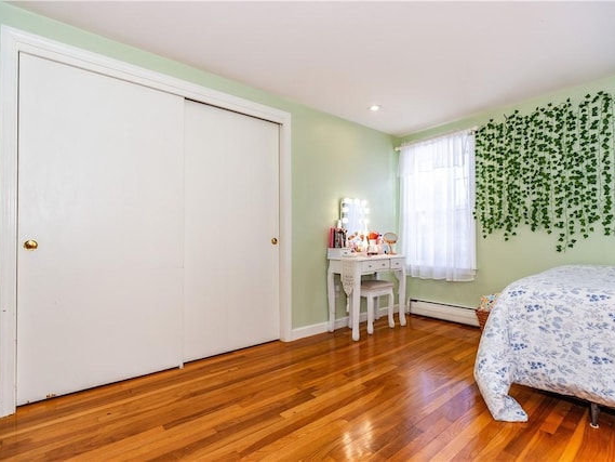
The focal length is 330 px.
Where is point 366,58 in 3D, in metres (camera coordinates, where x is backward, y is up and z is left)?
(-2.43, 1.24, -0.42)

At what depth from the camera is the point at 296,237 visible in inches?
125

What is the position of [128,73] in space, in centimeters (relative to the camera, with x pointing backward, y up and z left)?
(-221, 106, 121)

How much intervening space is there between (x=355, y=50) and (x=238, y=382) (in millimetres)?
2390

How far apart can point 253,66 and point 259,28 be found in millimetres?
468

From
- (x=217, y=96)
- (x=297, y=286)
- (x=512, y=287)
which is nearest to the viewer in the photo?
(x=512, y=287)

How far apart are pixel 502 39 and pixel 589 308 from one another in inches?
67.1

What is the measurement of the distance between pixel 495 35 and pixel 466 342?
8.03 ft

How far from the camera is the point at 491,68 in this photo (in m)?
2.59

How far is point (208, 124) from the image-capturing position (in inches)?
105

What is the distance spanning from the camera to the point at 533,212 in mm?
3167

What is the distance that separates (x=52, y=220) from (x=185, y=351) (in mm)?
1280

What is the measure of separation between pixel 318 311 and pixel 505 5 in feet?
8.85

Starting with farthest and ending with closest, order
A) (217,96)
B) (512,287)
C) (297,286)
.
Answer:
1. (297,286)
2. (217,96)
3. (512,287)

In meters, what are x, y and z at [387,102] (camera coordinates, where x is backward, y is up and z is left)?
(-3.21, 1.23, -0.76)

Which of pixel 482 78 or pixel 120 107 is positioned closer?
pixel 120 107

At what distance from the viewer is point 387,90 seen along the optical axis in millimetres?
2952

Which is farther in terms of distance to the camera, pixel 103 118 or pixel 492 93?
pixel 492 93

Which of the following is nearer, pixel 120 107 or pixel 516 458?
pixel 516 458

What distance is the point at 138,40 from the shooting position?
217 centimetres

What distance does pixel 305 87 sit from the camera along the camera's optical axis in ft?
9.42

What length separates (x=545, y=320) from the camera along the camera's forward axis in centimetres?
185

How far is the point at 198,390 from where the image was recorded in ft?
6.92
